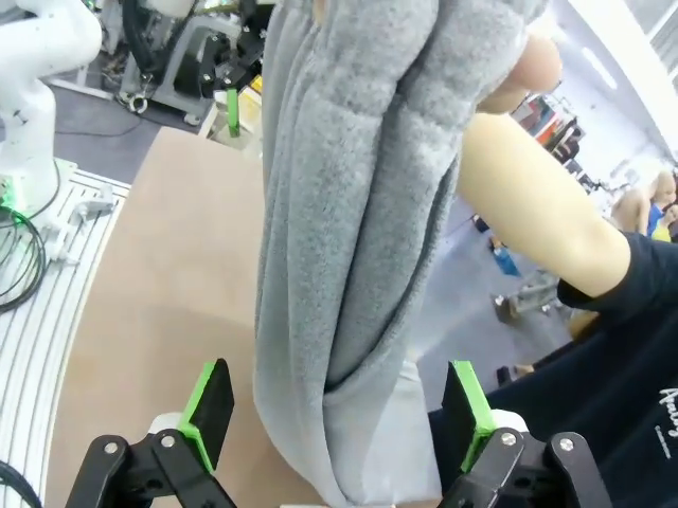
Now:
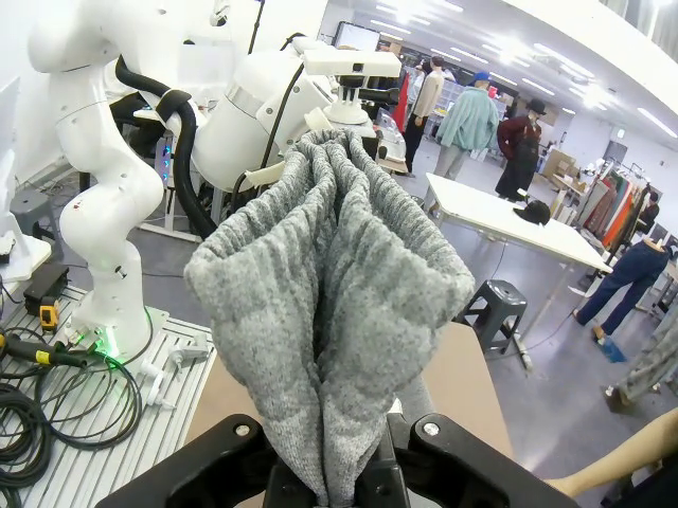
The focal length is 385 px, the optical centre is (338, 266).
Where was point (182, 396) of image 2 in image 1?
[86, 250]
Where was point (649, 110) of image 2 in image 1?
[594, 52]
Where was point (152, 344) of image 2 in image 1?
[58, 197]
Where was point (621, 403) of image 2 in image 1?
[509, 314]
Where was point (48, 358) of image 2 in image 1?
out of view
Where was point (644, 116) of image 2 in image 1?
[586, 58]
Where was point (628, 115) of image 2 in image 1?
[571, 53]
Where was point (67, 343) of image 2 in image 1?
out of view
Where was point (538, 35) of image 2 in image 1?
out of view
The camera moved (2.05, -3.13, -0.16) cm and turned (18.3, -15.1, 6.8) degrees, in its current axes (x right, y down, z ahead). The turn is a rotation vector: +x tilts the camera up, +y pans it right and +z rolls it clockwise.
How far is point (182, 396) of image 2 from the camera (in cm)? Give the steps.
In image 1: (86, 250)
Lens distortion: too large to triangulate
Depth ~ 72.8 cm
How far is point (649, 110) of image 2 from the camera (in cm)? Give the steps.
In image 1: (594, 52)
Lens distortion: too large to triangulate
Depth ~ 376.2 cm
